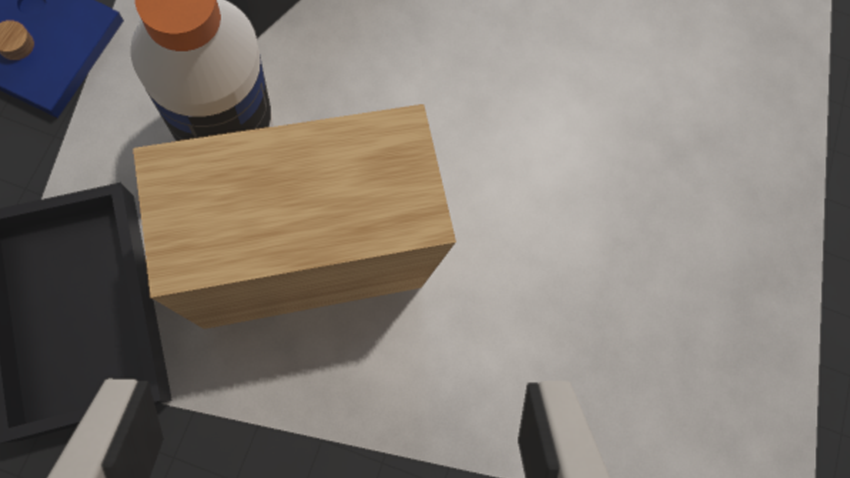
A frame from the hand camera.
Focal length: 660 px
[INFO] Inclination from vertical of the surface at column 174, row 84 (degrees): 31
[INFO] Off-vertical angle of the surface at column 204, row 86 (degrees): 31
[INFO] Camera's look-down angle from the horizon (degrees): 74
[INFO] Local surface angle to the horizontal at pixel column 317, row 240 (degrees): 0
